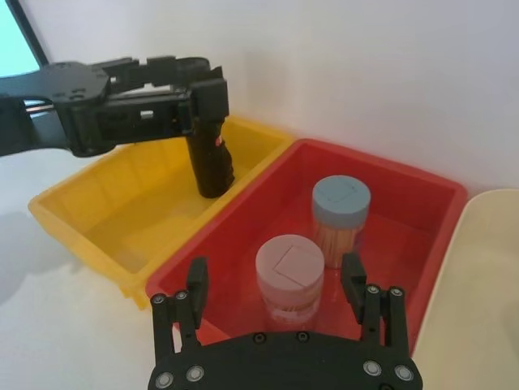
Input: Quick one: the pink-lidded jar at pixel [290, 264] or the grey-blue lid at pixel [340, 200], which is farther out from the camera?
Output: The grey-blue lid.
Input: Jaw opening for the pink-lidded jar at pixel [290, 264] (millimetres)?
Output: 46 mm.
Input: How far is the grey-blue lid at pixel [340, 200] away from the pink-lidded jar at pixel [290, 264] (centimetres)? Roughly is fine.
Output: 8 cm.
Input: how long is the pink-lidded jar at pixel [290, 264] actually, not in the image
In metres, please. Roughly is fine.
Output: 0.06 m.
